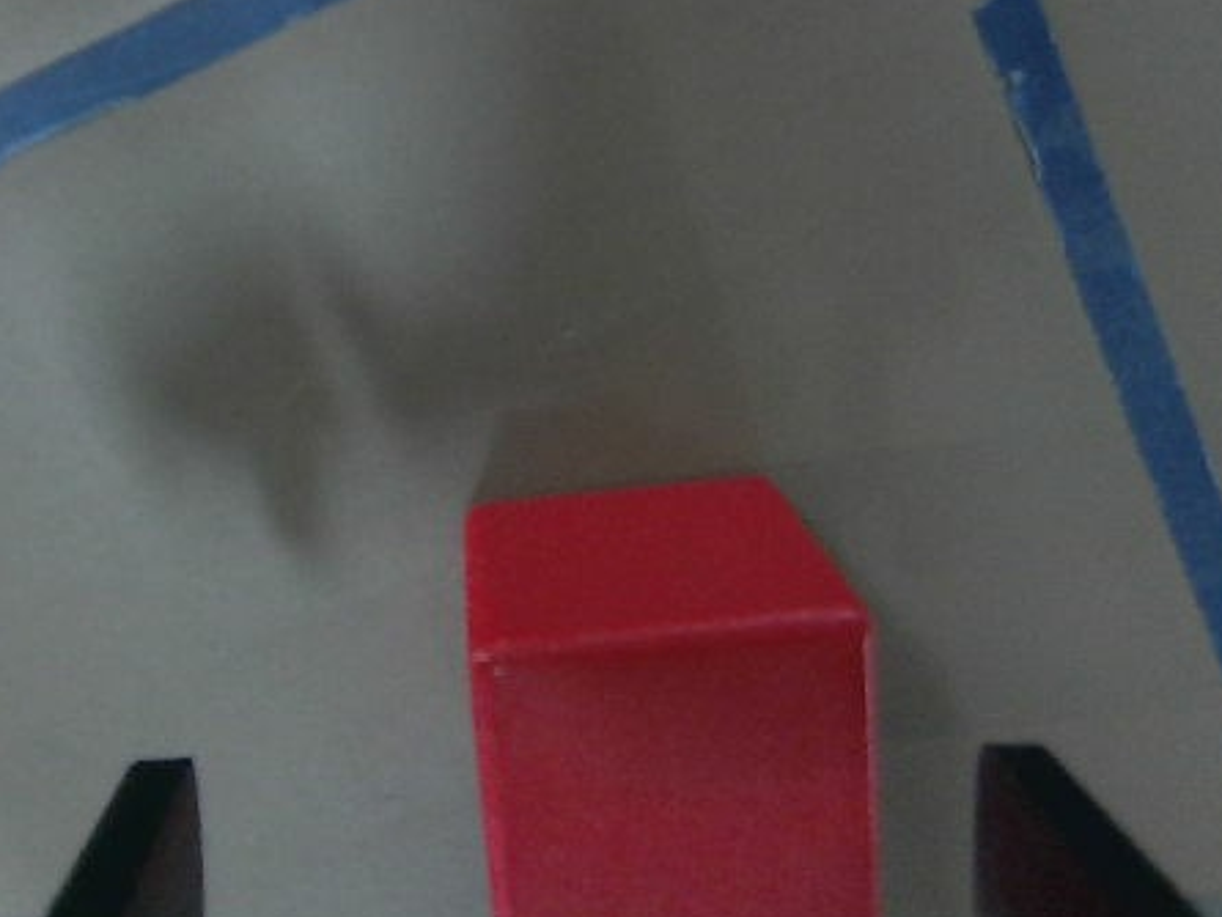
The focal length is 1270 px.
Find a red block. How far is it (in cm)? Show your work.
Location: (671, 646)
Edge pixels: (480, 748), (868, 711)
Span in the image = √((868 - 480)² + (748 - 711)²) = 390 px
Real span ≈ 4.5 cm
Depth = focal length × real span / span in the image = 1270 × 4.5 / 390 = 14.7 cm
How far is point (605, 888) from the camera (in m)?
0.149
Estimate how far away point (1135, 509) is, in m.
0.189
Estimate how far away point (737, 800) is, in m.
0.147
